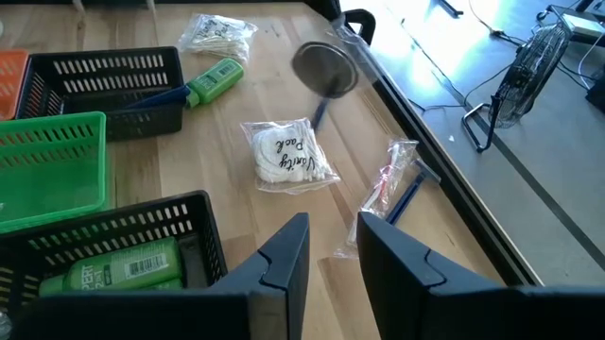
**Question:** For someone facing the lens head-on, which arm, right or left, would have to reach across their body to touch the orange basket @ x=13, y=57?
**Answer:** Left.

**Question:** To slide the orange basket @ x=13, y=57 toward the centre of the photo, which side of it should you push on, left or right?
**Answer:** Left.

